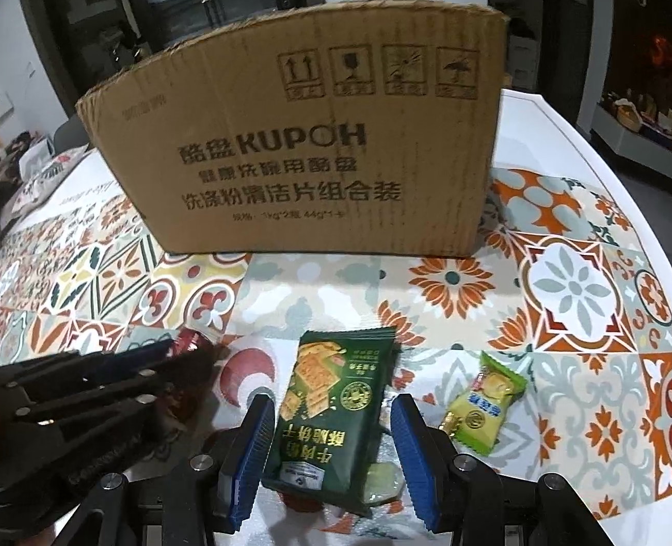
Measured from the camera, the farther of the spot at (x=195, y=407) and the spot at (x=368, y=89) is the spot at (x=195, y=407).
Straight-line distance, the spot at (x=470, y=197) to the spot at (x=195, y=407): 0.191 m.
The image puts the spot at (x=382, y=263) at a depth of 0.205 m.
The Euclidean distance from the spot at (x=368, y=89) to the spot at (x=382, y=263) measures 0.113 m.
The distance of the spot at (x=194, y=293) from the spot at (x=63, y=337) is about 0.156 m.
The distance between the camera and the spot at (x=194, y=293) comes out to 0.213 m.
